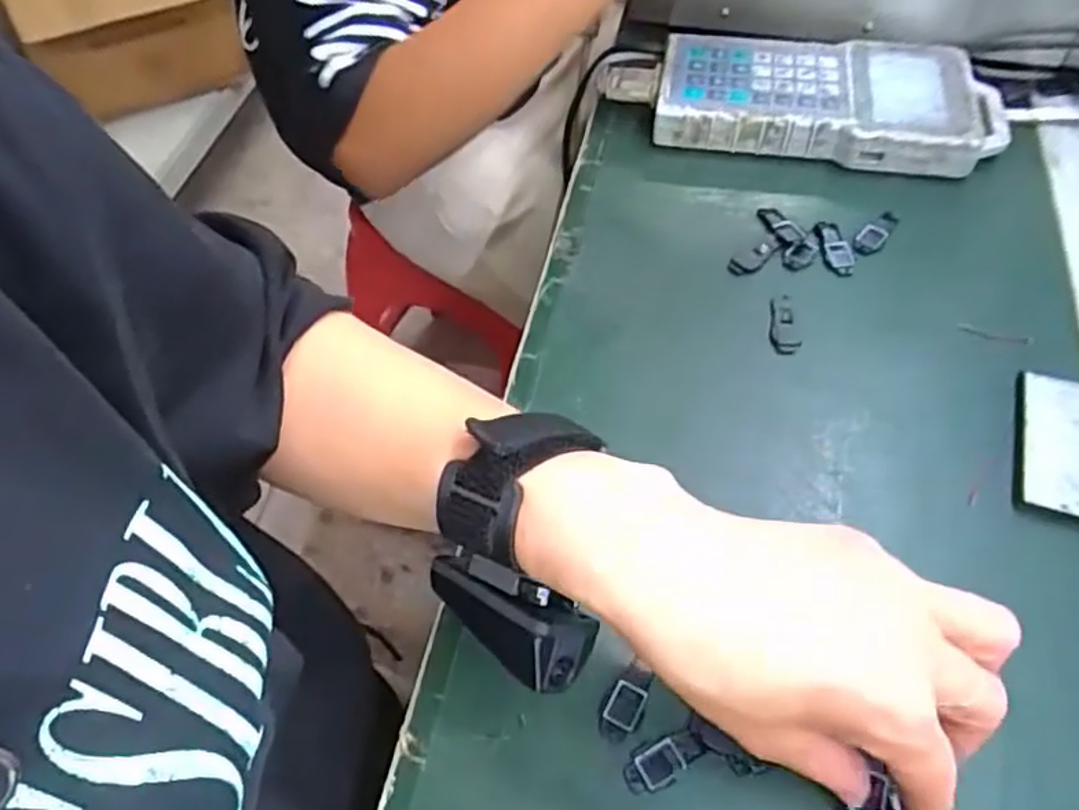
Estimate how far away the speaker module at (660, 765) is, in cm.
31.1
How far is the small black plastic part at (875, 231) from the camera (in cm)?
48.1
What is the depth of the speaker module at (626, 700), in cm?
32.6
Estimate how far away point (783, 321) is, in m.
0.444
